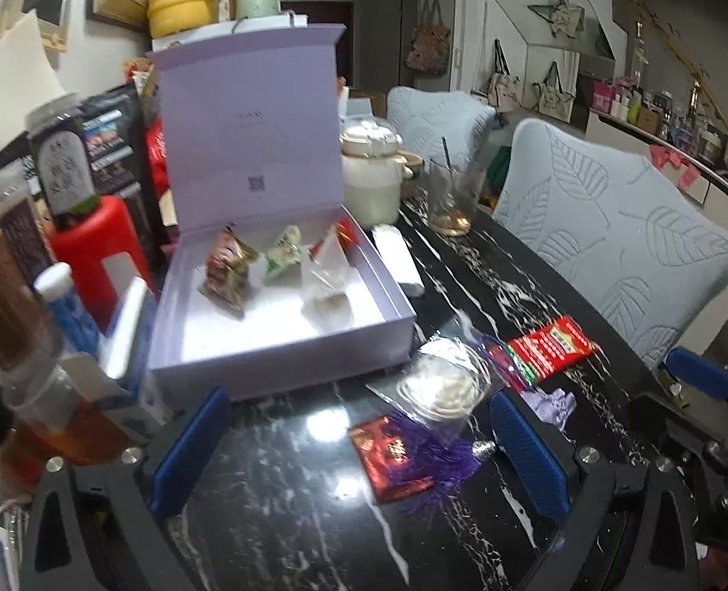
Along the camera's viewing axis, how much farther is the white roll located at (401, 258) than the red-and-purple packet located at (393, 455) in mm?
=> approx. 174 millimeters
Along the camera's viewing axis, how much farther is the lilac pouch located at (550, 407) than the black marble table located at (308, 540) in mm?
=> approx. 43 millimeters
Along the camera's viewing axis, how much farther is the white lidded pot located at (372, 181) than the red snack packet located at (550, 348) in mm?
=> approx. 117 millimeters
